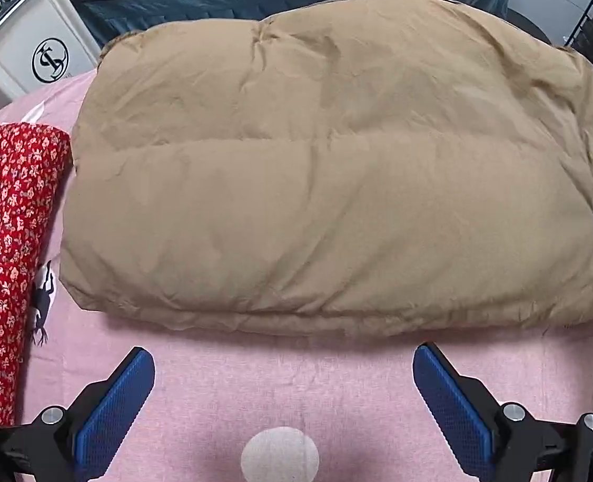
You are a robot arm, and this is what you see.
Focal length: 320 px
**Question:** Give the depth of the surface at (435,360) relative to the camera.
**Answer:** 3.8in

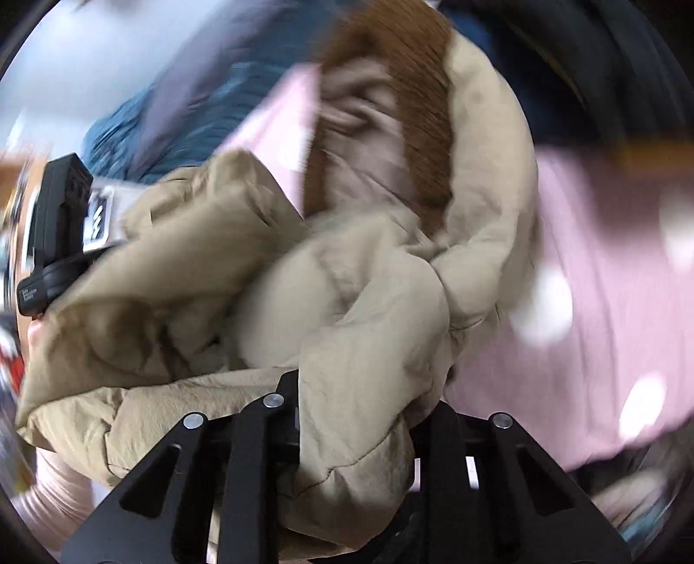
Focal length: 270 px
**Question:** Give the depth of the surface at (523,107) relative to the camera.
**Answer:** 6.9in

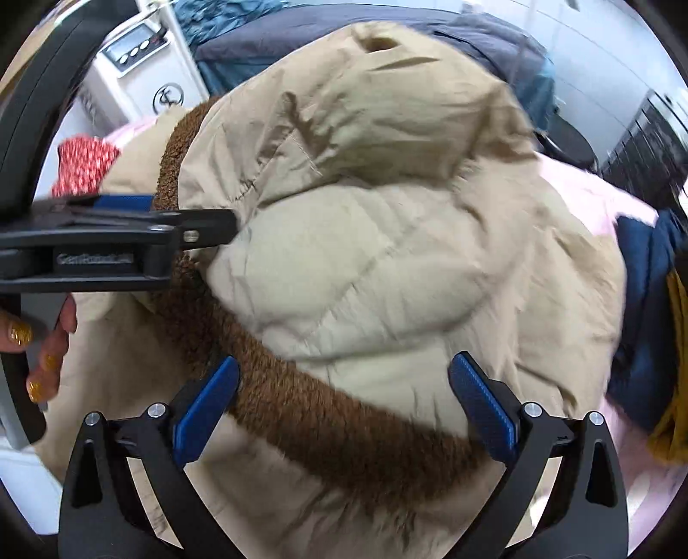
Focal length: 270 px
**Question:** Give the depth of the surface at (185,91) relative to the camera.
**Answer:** 28.0in

